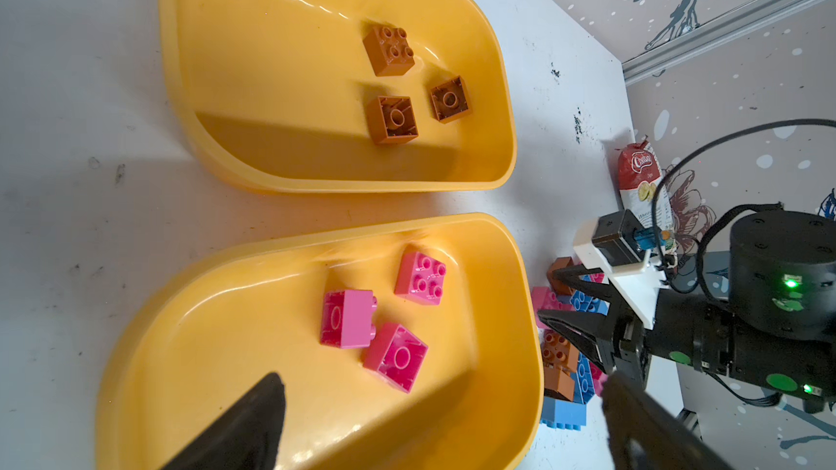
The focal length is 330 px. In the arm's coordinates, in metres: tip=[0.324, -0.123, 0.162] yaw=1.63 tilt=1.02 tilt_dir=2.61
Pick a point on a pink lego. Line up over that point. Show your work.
Pink lego: pixel (394, 358)
Where the gripper would land: (281, 349)
Offset right in the image ~ 0.066 m
Offset up in the image ~ -0.007 m
Image right, in the arm's axes = (cos(yaw), sin(yaw)) = (cos(1.63), sin(1.63)) = (-0.059, 0.998)
Image up, in the arm's axes = (-sin(yaw), cos(yaw)) = (-0.998, -0.059)
Move = offset right * image right + offset up * image up = 0.066 * (-0.059, 0.998) + (-0.007) * (-0.998, -0.059) = (0.003, 0.066) m
New position = tip + move = (0.324, -0.123) + (0.003, 0.066) = (0.327, -0.057) m
Distance to move = sqrt(0.003**2 + 0.066**2) = 0.066 m
Lined up already (within 0.02 m)? 0.066 >= 0.02, so no
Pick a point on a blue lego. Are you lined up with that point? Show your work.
Blue lego: pixel (562, 414)
Where the gripper would land: (281, 349)
Offset right in the image ~ 0.264 m
Offset up in the image ~ -0.070 m
Image right, in the arm's axes = (cos(yaw), sin(yaw)) = (cos(1.63), sin(1.63)) = (-0.059, 0.998)
Image up, in the arm's axes = (-sin(yaw), cos(yaw)) = (-0.998, -0.059)
Move = offset right * image right + offset up * image up = 0.264 * (-0.059, 0.998) + (-0.070) * (-0.998, -0.059) = (0.054, 0.268) m
New position = tip + move = (0.324, -0.123) + (0.054, 0.268) = (0.378, 0.145) m
Distance to move = sqrt(0.054**2 + 0.268**2) = 0.273 m
Lined up (within 0.02 m)? 0.273 >= 0.02, so no
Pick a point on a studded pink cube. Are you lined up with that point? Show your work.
Studded pink cube: pixel (420, 283)
Where the gripper would land: (281, 349)
Offset right in the image ~ 0.089 m
Offset up in the image ~ 0.040 m
Image right, in the arm's axes = (cos(yaw), sin(yaw)) = (cos(1.63), sin(1.63)) = (-0.059, 0.998)
Image up, in the arm's axes = (-sin(yaw), cos(yaw)) = (-0.998, -0.059)
Move = offset right * image right + offset up * image up = 0.089 * (-0.059, 0.998) + 0.040 * (-0.998, -0.059) = (-0.045, 0.086) m
New position = tip + move = (0.324, -0.123) + (-0.045, 0.086) = (0.279, -0.037) m
Distance to move = sqrt((-0.045)**2 + 0.086**2) = 0.097 m
Lined up (within 0.02 m)? 0.097 >= 0.02, so no
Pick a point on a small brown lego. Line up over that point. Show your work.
Small brown lego: pixel (391, 54)
Where the gripper would land: (281, 349)
Offset right in the image ~ 0.046 m
Offset up in the image ~ 0.208 m
Image right, in the arm's axes = (cos(yaw), sin(yaw)) = (cos(1.63), sin(1.63)) = (-0.059, 0.998)
Image up, in the arm's axes = (-sin(yaw), cos(yaw)) = (-0.998, -0.059)
Move = offset right * image right + offset up * image up = 0.046 * (-0.059, 0.998) + 0.208 * (-0.998, -0.059) = (-0.210, 0.034) m
New position = tip + move = (0.324, -0.123) + (-0.210, 0.034) = (0.114, -0.089) m
Distance to move = sqrt((-0.210)**2 + 0.034**2) = 0.213 m
Lined up already (within 0.02 m)? 0.213 >= 0.02, so no
